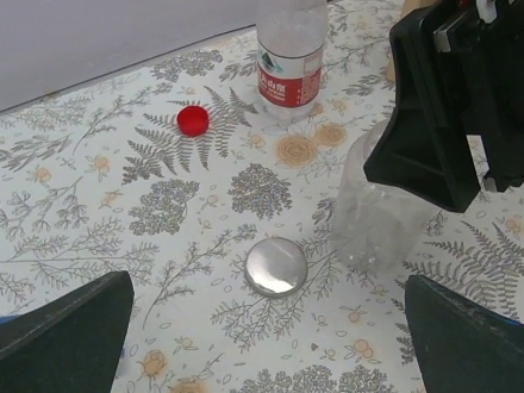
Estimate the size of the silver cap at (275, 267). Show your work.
True size ≈ 5.2 cm
Edges: (244, 267), (306, 267)
Apparent size = 306 - 244 = 62 px
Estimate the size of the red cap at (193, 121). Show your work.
True size ≈ 3.1 cm
Edges: (178, 121), (209, 121)
Apparent size = 209 - 178 = 31 px
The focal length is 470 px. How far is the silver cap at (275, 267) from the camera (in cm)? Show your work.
Distance from the camera = focal length · true size / apparent size = 470 · 5.2 / 62 = 39.4 cm
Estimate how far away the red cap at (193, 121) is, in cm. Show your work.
Distance from the camera = focal length · true size / apparent size = 470 · 3.1 / 31 = 47.0 cm
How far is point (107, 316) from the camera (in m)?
0.13
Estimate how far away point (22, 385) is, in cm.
8.7
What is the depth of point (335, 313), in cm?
38.4
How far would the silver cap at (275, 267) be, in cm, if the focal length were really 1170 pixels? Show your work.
Distance from the camera = focal length · true size / apparent size = 1170 · 5.2 / 62 = 98.1 cm
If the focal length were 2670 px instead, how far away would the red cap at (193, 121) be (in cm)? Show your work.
Distance from the camera = focal length · true size / apparent size = 2670 · 3.1 / 31 = 267.0 cm
